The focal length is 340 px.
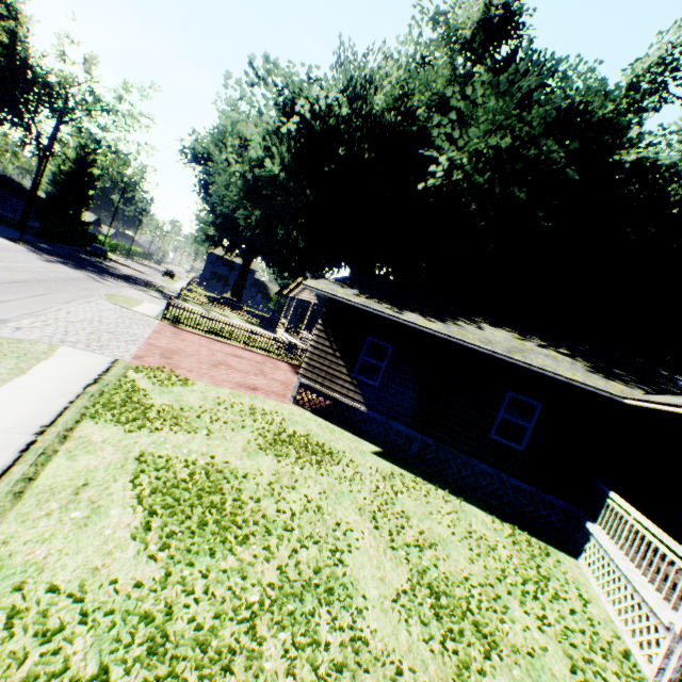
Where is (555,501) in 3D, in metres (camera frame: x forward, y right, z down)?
(10.11, 6.37, 4.75)

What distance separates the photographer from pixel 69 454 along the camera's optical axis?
5.55 meters

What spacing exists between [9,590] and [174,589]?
4.95ft

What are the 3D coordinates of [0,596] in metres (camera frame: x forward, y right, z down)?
(3.23, -3.22, 2.42)

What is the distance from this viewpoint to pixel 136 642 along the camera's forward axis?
3287 mm

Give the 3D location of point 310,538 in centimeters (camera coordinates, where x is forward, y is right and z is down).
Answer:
(574, -51, 333)

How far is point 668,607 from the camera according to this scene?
5754mm

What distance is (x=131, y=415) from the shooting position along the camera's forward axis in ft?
25.0

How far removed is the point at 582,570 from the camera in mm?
8633

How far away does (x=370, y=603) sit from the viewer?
4898mm

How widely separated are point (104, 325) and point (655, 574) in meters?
18.6

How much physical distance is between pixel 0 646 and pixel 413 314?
10.9 metres

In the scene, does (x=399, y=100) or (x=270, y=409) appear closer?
(x=270, y=409)

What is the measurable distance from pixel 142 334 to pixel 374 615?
1448cm

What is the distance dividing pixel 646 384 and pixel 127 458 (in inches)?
546

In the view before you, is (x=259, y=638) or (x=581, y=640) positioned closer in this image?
(x=259, y=638)

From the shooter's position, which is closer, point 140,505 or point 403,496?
point 140,505

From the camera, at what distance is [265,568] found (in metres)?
4.80

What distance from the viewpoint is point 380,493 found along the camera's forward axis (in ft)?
27.9

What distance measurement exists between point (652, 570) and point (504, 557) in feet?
8.54

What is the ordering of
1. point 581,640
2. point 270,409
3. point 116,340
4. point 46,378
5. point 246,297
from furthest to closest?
point 246,297
point 116,340
point 270,409
point 46,378
point 581,640

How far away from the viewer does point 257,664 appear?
3.52m

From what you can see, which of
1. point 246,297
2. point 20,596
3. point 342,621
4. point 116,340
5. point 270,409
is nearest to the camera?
point 20,596
